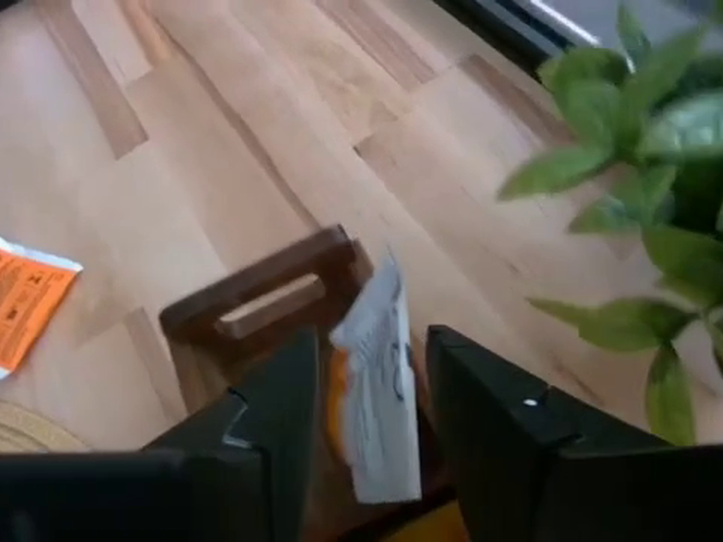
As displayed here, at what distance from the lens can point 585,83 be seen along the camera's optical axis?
13.2 centimetres

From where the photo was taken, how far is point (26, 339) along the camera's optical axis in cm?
23.1

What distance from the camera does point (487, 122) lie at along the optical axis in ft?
0.82

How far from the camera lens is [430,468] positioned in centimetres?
18.1

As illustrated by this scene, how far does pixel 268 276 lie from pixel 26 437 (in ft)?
0.50

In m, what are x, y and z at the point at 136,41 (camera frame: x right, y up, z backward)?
(-0.152, 0.156, -0.319)

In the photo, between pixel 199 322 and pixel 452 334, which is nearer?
pixel 452 334

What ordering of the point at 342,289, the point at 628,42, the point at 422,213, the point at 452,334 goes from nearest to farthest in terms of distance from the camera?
the point at 452,334
the point at 628,42
the point at 342,289
the point at 422,213

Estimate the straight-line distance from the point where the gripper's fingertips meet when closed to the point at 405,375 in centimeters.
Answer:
1.8

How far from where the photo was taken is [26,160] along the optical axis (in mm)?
288

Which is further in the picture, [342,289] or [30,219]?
[30,219]

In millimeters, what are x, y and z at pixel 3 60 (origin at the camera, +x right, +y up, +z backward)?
(-257, 151, -332)

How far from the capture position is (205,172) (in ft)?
0.86

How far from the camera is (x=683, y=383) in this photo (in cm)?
10.4

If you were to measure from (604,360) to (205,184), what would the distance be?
20.8 centimetres

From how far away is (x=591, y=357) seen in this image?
7.79 inches

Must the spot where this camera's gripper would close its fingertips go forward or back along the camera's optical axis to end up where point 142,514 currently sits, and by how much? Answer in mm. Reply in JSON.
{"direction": "back", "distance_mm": 75}

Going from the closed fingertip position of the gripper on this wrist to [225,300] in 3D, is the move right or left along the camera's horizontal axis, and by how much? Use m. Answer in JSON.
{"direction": "left", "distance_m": 0.049}

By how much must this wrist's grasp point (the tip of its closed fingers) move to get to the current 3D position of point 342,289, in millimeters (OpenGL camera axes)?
(-12, 11, -73)

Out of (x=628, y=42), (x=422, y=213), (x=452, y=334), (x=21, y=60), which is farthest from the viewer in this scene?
(x=21, y=60)

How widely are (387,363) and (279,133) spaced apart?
180 millimetres

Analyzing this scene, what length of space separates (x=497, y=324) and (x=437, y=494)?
0.07 metres

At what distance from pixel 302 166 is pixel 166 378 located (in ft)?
0.41

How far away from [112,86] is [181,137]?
7.5 centimetres

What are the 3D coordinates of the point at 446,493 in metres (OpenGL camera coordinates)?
(0.030, -0.080, -0.178)

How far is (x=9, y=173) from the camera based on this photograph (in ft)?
0.94

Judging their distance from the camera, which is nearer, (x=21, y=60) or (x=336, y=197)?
(x=336, y=197)
